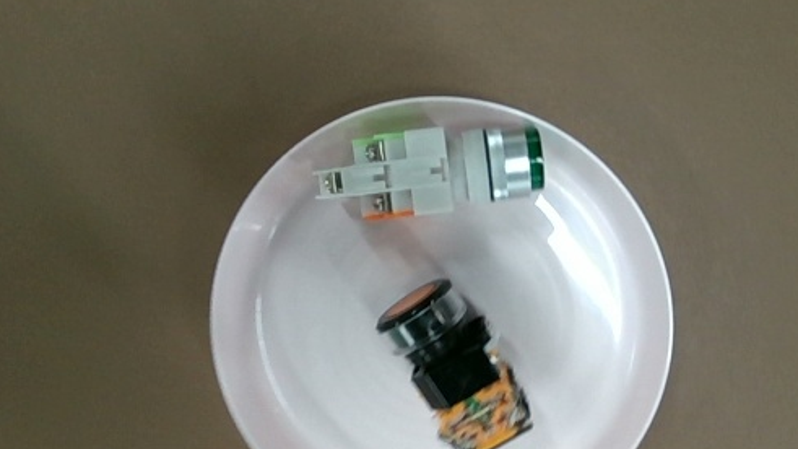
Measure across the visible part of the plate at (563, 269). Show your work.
Physical size ≈ 18.4 cm
Opposite edges: (212, 322), (672, 322)
Size in pixels = 672 − 212 = 460 px
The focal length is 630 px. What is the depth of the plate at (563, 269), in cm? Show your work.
Depth = focal length × physical size ÷ size in pixels = 630 × 18.4 ÷ 460 = 25.2 cm
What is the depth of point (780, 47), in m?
0.241
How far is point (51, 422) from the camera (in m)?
0.282
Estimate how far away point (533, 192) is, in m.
0.251
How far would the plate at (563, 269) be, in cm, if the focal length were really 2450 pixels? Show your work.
Depth = focal length × physical size ÷ size in pixels = 2450 × 18.4 ÷ 460 = 98.0 cm
